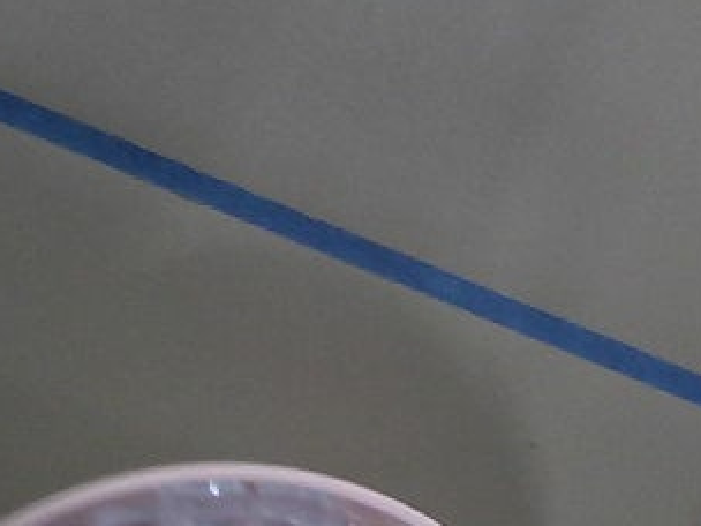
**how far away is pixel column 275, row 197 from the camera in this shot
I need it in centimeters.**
I'd say 35.2 cm.

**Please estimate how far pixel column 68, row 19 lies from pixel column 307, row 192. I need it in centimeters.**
Somewhere around 9.6 cm.

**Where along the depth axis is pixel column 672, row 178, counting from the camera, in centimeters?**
Somewhere near 37.2 cm.

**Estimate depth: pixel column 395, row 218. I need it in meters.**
It's 0.358 m away.

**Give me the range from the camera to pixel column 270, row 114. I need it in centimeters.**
The depth is 35.2 cm.

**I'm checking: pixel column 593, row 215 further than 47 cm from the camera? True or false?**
false

